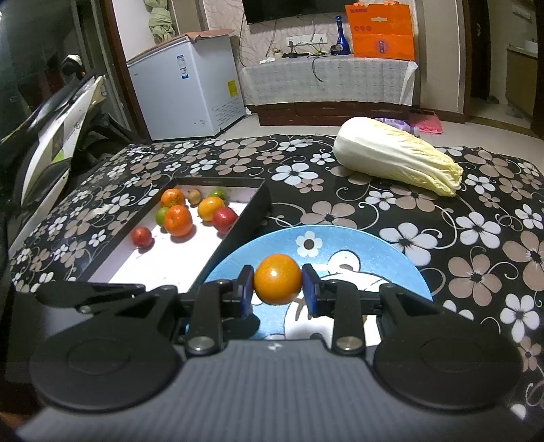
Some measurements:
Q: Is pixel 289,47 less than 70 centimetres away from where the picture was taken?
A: No
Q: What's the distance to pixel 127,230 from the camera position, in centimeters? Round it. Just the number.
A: 32
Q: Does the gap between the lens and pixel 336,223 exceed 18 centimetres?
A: Yes
